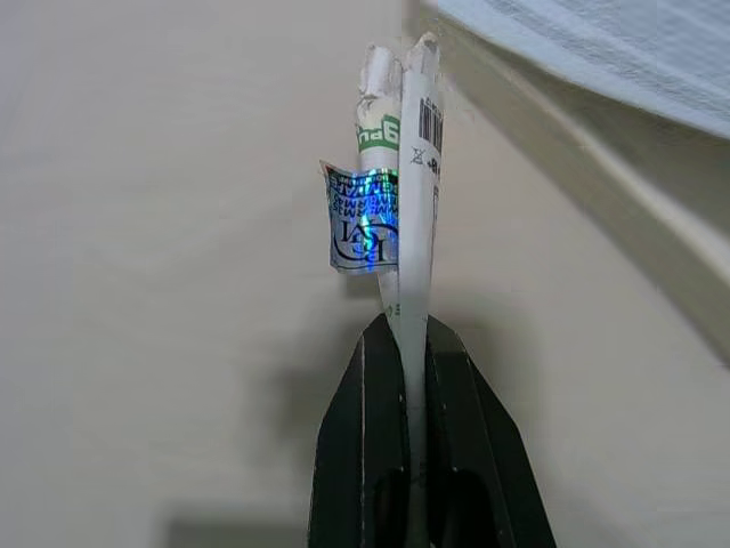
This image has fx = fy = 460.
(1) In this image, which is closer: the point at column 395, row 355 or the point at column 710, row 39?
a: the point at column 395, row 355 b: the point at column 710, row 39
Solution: a
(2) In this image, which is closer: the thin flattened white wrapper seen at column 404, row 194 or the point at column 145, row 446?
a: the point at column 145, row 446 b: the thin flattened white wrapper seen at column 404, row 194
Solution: b
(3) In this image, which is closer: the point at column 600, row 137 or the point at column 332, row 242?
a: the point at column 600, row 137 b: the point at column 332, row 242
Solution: b
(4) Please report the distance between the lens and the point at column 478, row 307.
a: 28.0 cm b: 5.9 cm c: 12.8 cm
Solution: c
